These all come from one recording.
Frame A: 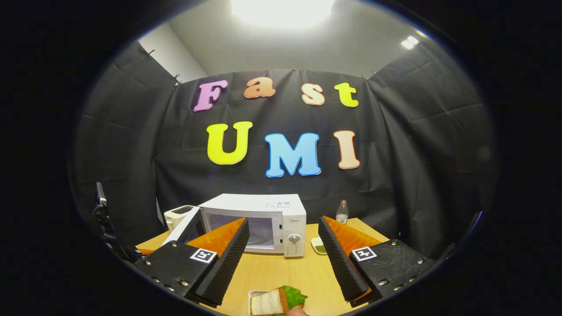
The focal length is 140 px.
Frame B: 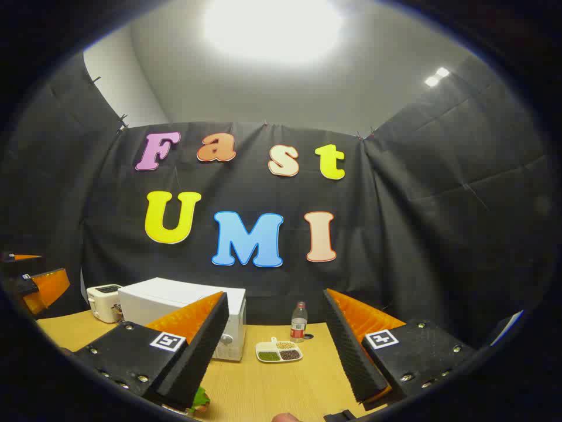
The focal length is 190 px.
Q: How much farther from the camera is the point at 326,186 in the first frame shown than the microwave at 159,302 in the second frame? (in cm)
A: 45
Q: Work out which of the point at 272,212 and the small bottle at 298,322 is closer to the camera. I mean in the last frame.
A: small bottle at 298,322
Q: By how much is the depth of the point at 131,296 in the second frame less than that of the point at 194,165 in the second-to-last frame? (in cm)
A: 43
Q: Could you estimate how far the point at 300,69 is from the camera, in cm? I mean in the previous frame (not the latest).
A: 102
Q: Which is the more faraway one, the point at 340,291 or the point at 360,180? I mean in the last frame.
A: point at 360,180
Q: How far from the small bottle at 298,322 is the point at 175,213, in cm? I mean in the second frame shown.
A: 82
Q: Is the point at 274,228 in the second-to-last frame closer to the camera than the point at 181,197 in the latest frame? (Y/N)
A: Y
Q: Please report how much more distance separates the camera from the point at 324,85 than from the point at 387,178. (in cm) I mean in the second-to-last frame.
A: 15
